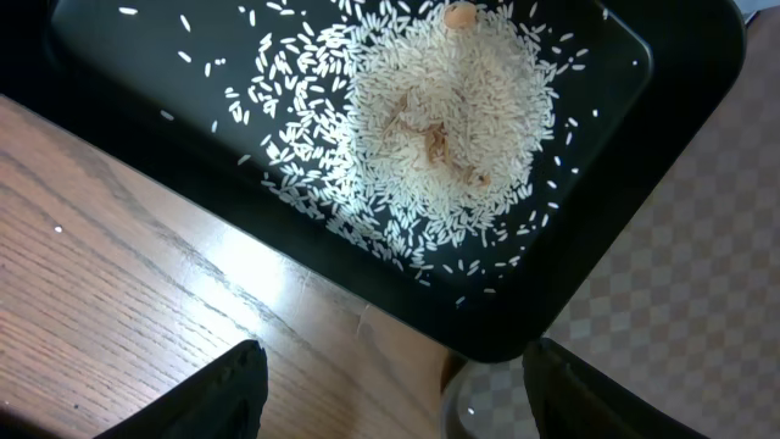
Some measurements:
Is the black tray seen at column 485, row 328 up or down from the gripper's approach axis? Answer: down
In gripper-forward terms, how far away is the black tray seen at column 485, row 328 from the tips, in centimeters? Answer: 9.3
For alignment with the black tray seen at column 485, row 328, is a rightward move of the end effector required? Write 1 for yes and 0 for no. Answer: 1
